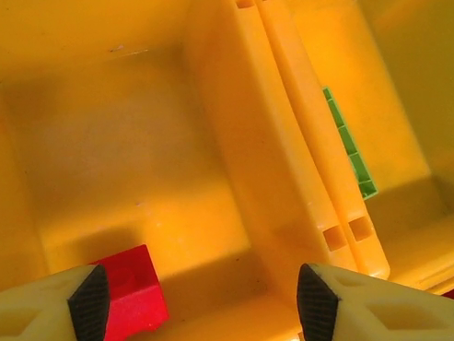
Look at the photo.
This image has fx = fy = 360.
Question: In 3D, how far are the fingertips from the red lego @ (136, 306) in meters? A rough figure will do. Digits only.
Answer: 0.06

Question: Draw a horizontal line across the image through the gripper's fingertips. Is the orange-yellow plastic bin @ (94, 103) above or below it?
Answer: above

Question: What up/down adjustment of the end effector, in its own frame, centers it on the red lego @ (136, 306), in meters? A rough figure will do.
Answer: 0.04 down

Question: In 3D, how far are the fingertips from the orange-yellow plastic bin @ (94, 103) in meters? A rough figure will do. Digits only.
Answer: 0.12

